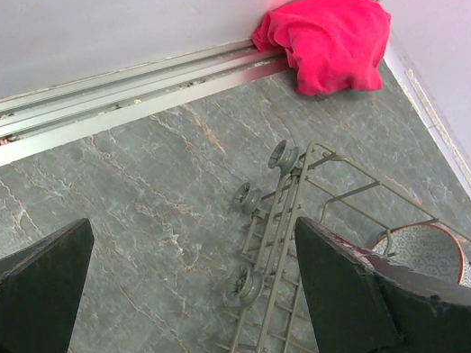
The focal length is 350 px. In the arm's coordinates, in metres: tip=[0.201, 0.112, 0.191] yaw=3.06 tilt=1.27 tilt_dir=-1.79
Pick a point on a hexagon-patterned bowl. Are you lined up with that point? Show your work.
Hexagon-patterned bowl: pixel (427, 248)
Where the gripper would land if lowered vertically: (108, 272)
Gap right in the picture ~ 0.323 m
Gap up in the picture ~ 0.027 m
Picture right, in the arm's axes = (cos(yaw), sin(yaw)) = (cos(3.06), sin(3.06)) = (-0.997, 0.082)
Picture up, in the arm's axes = (-sin(yaw), cos(yaw)) = (-0.082, -0.997)
Move = gap right * picture right + gap up * picture up = 0.323 * (-0.997, 0.082) + 0.027 * (-0.082, -0.997) = (-0.324, 0.000) m
Goal = tip + move = (0.201, 0.112) + (-0.324, 0.000) = (-0.123, 0.112) m
Distance to move = sqrt((-0.324)**2 + 0.000**2) = 0.324 m
Lined up (within 0.02 m)? 0.324 >= 0.02, so no
